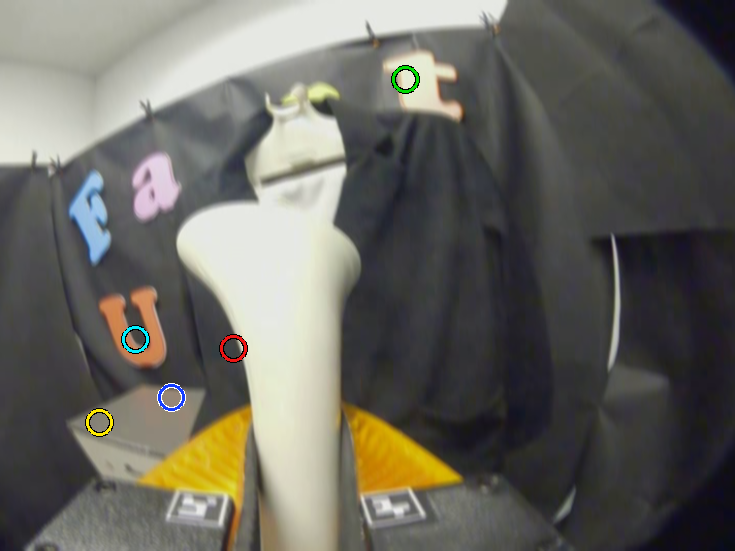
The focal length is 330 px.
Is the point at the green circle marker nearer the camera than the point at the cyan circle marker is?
Yes.
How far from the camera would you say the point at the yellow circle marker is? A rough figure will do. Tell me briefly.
20 inches from the camera.
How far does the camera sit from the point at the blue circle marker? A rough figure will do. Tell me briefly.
Roughly 26 inches from the viewpoint.
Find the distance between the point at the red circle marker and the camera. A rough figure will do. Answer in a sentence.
The camera is 14 inches from the point at the red circle marker.
